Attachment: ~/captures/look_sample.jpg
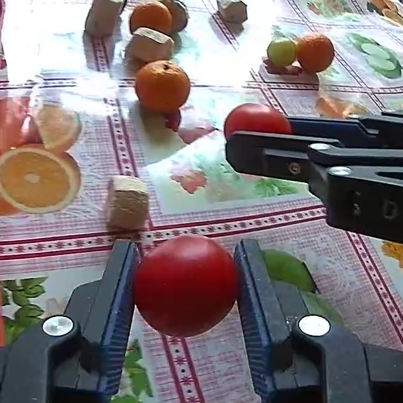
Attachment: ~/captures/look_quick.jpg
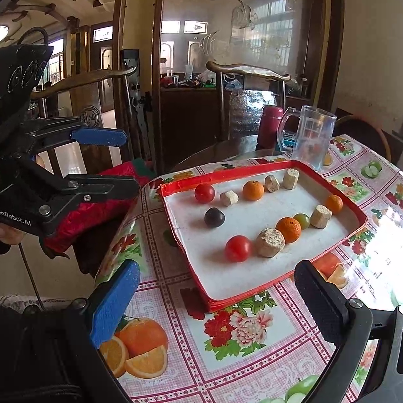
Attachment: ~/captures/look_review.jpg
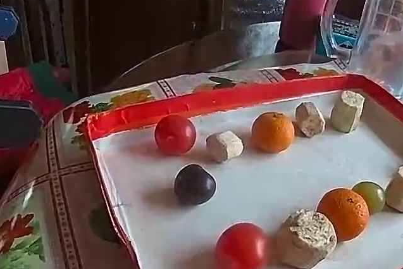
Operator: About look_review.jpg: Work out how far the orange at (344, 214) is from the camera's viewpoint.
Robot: 9.3 inches
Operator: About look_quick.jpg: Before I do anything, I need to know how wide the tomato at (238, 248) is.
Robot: 1.2 inches
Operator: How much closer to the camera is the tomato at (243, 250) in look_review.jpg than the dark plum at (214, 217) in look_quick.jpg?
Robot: 2.1 inches
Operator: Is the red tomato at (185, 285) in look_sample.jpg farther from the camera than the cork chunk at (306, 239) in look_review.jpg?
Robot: no
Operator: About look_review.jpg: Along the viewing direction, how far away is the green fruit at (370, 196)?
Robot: 10.2 inches
